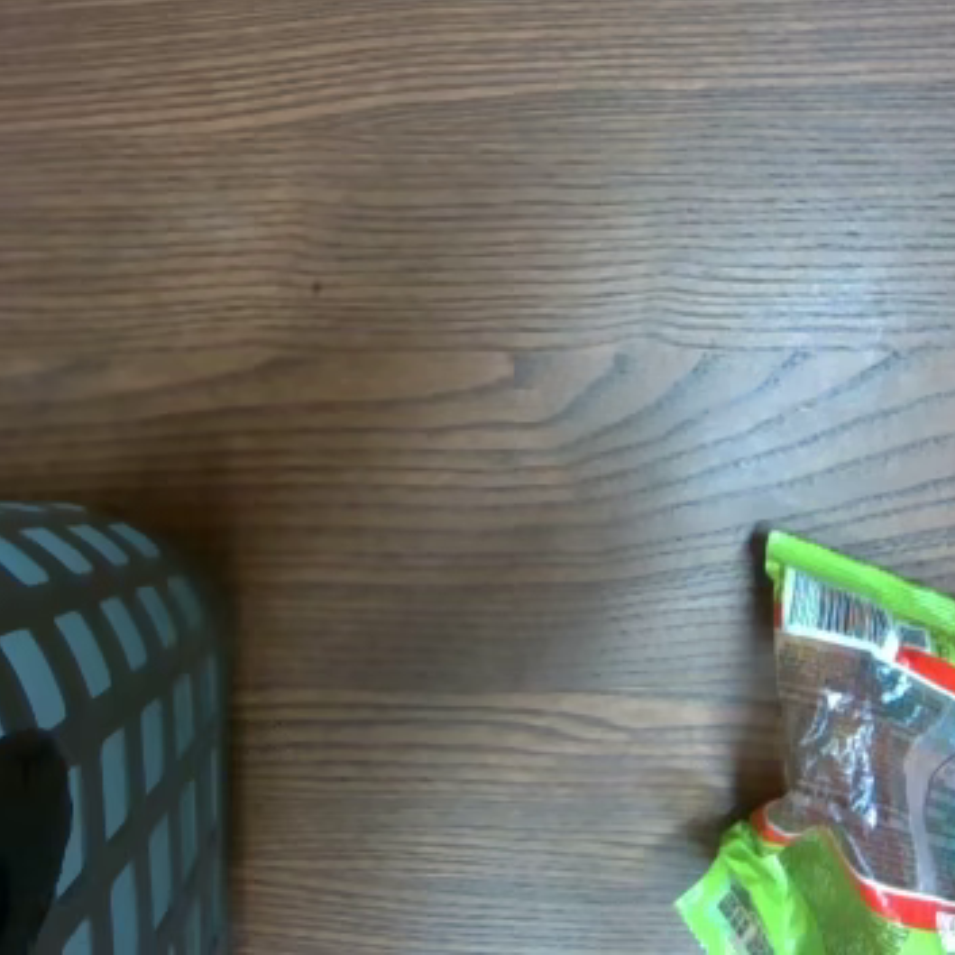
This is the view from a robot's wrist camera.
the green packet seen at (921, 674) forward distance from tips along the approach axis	14.7 cm.
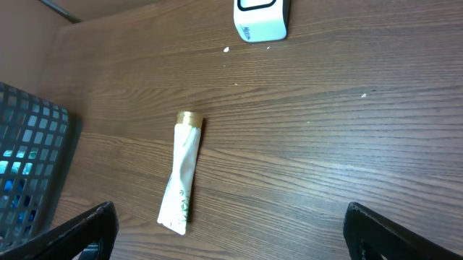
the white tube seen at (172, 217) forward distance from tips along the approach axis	23.3 cm.
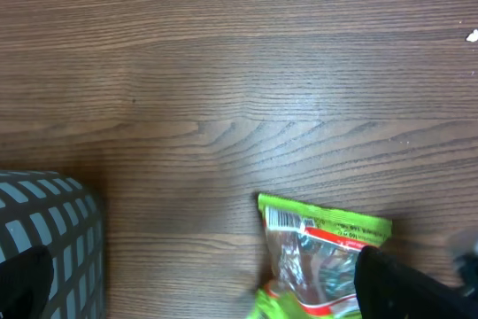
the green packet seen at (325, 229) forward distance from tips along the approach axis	16.3 cm.
